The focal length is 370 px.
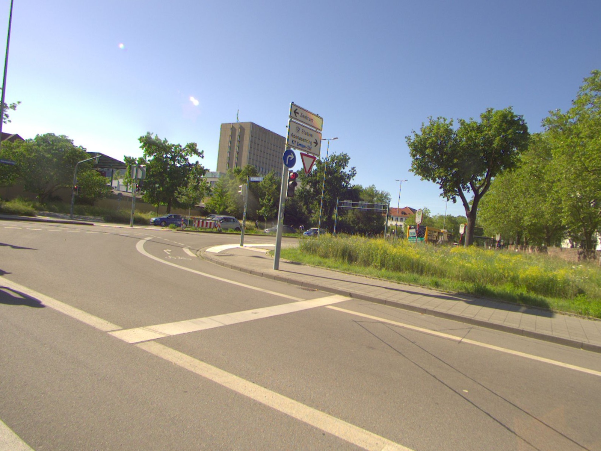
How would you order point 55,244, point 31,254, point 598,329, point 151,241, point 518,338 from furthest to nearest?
point 151,241, point 55,244, point 31,254, point 598,329, point 518,338

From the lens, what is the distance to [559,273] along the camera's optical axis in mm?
11576

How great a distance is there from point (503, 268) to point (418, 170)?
1535 centimetres

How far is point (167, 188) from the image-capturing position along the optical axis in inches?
2014

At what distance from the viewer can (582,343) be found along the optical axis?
681 centimetres

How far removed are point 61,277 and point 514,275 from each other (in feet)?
40.7

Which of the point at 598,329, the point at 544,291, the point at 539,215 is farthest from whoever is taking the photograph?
the point at 539,215

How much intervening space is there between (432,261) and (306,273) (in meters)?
4.88

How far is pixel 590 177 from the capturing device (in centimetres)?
3589

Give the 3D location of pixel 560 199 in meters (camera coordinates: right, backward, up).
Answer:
(26.46, -36.56, 2.56)

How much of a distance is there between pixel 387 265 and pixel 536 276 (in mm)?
4885

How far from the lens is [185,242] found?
726 inches

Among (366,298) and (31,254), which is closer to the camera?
(366,298)

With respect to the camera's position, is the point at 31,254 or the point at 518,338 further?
the point at 31,254

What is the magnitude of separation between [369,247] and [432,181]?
48.7 ft

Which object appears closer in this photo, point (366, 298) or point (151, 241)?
point (366, 298)

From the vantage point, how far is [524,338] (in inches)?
279

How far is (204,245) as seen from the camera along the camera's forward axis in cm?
1853

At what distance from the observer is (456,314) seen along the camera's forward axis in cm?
818

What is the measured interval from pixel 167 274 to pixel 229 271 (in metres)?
2.33

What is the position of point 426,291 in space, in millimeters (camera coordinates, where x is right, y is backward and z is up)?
(3773, -10879, -1893)

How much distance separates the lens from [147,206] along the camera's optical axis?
6390 centimetres

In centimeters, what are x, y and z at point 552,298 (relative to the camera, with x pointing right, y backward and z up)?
(762, -1079, -212)
